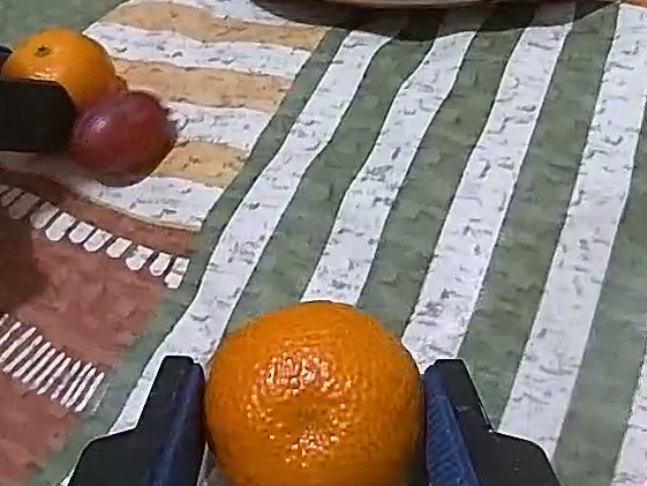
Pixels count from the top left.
[request] will need to grip the small dark red fruit seen at 126,134, how wide is it
Tell me briefly.
[reply] Somewhere near 2.6 centimeters.
[request] How far away does the small dark red fruit seen at 126,134 sit from the point where this was shot? Tell me briefly.
[reply] 17.9 centimeters.
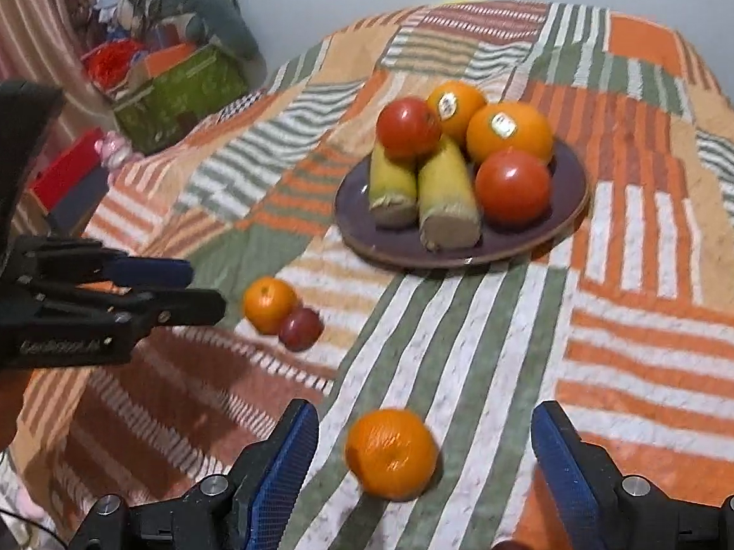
[request] How far away does the striped patchwork cloth seen at 678,322 sit from the point where this was shot? Tell me briefly.
[reply] 19.1 centimeters.
